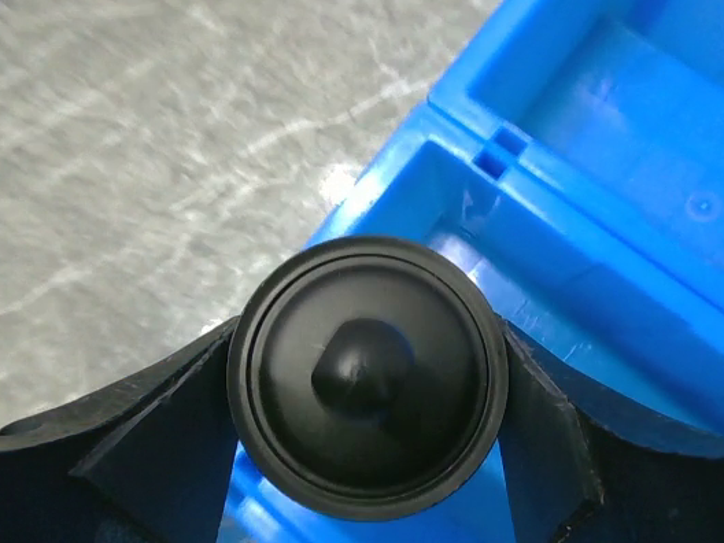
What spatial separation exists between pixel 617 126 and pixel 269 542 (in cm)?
27.1

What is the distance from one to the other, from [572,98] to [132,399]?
0.291 metres

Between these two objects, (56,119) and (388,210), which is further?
(56,119)

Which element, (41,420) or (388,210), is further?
(388,210)

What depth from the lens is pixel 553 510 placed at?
84 millimetres

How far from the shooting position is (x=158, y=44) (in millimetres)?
358

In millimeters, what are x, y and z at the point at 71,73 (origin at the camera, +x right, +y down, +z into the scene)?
(-195, -134, 368)

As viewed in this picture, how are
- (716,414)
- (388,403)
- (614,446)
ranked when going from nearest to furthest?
(614,446) → (388,403) → (716,414)

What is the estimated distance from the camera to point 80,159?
35.8cm

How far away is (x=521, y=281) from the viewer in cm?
29.3

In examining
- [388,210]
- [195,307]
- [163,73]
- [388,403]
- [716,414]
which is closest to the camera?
[388,403]

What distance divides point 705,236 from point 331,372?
0.848 ft

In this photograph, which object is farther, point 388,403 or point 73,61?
point 73,61

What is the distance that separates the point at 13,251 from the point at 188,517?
0.325 meters

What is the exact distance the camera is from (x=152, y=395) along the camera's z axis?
94 mm

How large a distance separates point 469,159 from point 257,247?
16.8 centimetres

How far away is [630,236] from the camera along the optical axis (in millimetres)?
182

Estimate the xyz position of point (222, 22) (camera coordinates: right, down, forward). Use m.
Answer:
(-0.091, -0.162, 0.352)

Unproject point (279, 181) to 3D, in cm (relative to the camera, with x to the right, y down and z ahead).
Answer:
(-5.0, -5.5, 33.0)

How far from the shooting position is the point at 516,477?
0.360 ft

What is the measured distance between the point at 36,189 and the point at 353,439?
33.8cm

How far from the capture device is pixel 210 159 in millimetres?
340

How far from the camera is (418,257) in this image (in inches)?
4.69
